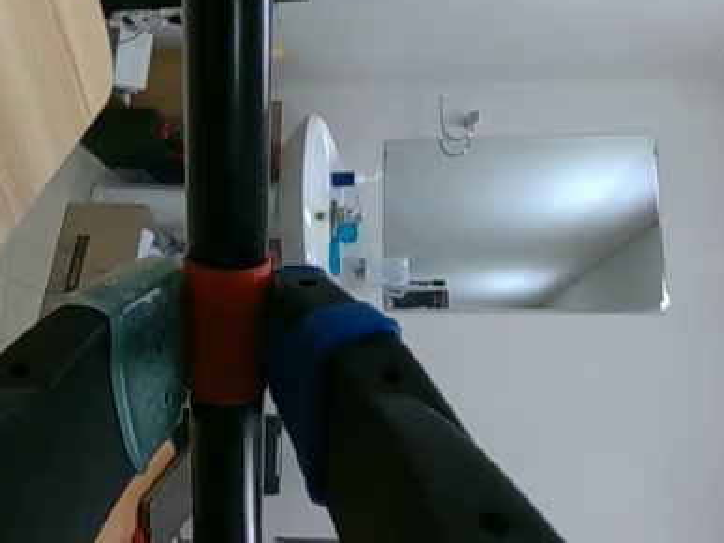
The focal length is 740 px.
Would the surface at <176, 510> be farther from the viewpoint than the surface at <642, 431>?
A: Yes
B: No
B

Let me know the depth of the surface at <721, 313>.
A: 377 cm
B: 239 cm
B

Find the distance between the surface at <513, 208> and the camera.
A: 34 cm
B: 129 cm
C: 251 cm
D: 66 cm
C

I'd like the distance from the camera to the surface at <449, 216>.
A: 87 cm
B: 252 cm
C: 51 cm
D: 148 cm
B

